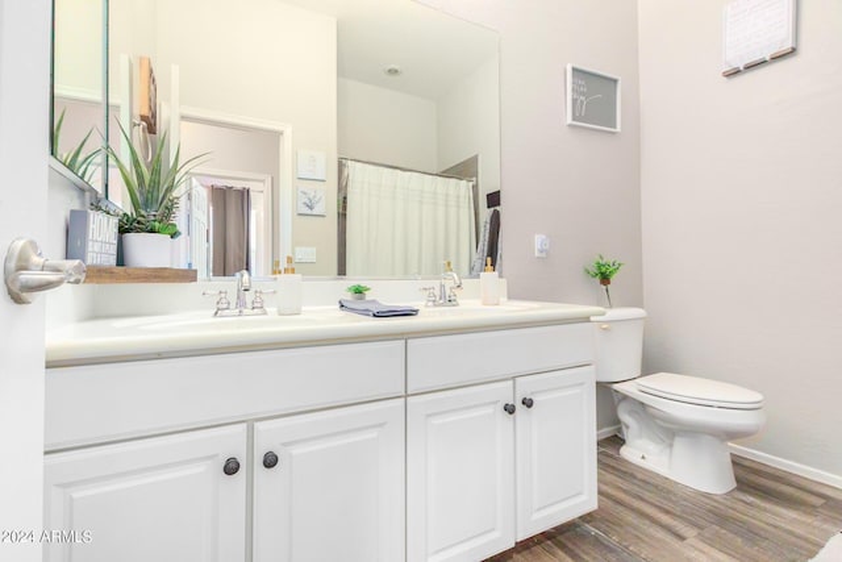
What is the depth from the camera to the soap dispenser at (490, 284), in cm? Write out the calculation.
Edge pixels: (488, 256), (491, 305)
True span parallel to the image plane ~ 19.8 cm
Apparent span = sqrt((491 - 488)**2 + (305 - 256)**2) = 49 px
Focal length ~ 400 px
Distance = focal length * true span / apparent span = 400 * 19.8 / 49 = 161.6 cm
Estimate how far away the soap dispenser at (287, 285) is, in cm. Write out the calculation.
Edge pixels: (289, 255), (289, 315)
True span parallel to the image plane ~ 19.2 cm
Apparent span = 315 - 255 = 60 px
Distance = focal length * true span / apparent span = 400 * 19.2 / 60 = 128.0 cm
